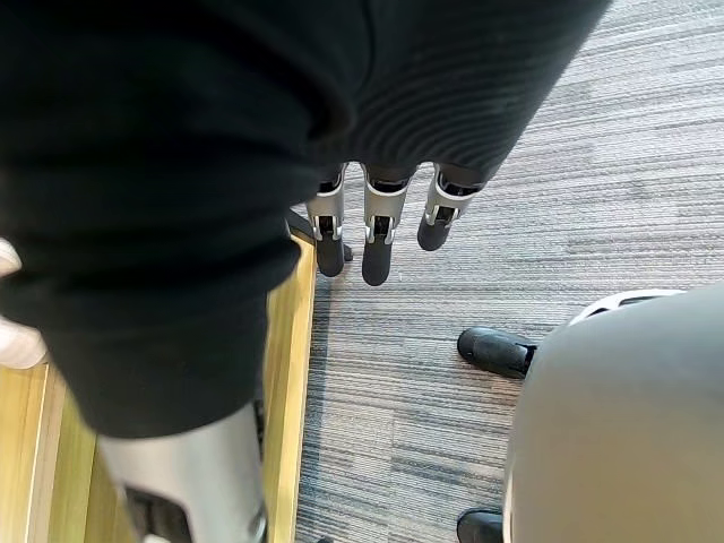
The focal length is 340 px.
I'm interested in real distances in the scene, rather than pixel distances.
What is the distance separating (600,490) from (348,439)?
548 mm

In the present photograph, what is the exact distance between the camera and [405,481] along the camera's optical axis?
564mm

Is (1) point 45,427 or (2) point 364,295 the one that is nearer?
(1) point 45,427

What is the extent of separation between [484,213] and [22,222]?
597 millimetres

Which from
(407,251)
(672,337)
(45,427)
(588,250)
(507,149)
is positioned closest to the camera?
(507,149)

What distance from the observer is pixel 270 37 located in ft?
0.126

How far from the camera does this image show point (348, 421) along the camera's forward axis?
0.618 meters

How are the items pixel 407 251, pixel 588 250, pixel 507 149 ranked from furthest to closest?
pixel 407 251 > pixel 588 250 > pixel 507 149

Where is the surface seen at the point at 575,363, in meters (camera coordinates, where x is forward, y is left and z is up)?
(0.138, -0.089, -0.031)

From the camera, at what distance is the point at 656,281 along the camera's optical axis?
1.524ft

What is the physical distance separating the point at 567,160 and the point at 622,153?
7.0cm

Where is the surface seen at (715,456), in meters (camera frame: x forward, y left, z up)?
(0.096, -0.105, -0.050)

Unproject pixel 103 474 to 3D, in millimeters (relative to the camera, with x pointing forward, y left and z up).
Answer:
(297, 216, -164)

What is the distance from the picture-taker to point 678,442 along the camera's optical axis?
0.336 ft

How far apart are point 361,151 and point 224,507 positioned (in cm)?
7.1

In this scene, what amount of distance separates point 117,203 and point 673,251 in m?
0.626

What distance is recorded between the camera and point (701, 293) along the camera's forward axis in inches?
4.74

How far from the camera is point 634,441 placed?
0.363 feet

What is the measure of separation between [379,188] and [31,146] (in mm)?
90

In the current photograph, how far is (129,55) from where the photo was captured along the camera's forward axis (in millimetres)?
34

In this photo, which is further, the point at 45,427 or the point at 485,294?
the point at 485,294

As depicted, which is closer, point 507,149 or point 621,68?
point 507,149

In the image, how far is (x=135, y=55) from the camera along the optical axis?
34 mm
